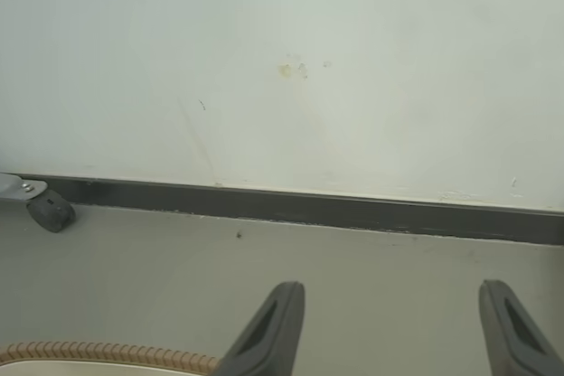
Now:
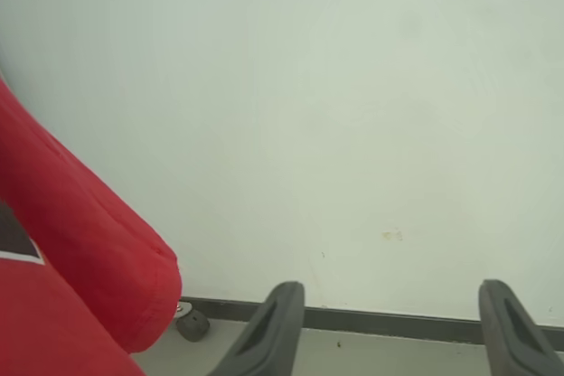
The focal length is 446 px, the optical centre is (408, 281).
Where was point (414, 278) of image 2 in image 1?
[330, 140]
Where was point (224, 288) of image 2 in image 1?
[87, 163]
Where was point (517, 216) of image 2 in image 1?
[471, 30]
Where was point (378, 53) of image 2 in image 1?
out of view
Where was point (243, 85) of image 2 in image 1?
out of view
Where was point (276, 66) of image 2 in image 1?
out of view
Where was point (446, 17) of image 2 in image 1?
out of view
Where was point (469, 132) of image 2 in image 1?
out of view
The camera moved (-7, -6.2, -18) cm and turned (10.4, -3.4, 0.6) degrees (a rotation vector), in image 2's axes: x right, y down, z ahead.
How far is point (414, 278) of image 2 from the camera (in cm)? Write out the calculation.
In image 1: (330, 140)
Lens distortion: small
With the camera's turn undone = (330, 140) rotated by (-10.4, 3.4, -0.6) degrees = (359, 227)
Shift in x = 359 - 414 = -55 px
Pixels from centre = 359 - 408 = -49 px
Depth = (focal length * move right - pixels from centre * move ahead) / shift = (446 * (-7) - (-49) * (-18)) / (-55) = (-3122 - 882) / (-55) = -4004 / (-55) = 72.8 cm
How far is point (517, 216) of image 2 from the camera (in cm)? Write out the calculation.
In image 1: (471, 30)
Lens distortion: small
With the camera's turn undone = (471, 30) rotated by (-10.4, 3.4, -0.6) degrees = (490, 125)
Shift in y = 125 - 216 = -91 px
Pixels from centre = 125 - 281 = -156 px
Depth = (focal length * move down - pixels from centre * move ahead) / shift = (446 * (-6.2) - (-156) * (-18)) / (-91) = (-2765.2 - 2808) / (-91) = -5573.2 / (-91) = 61.2 cm
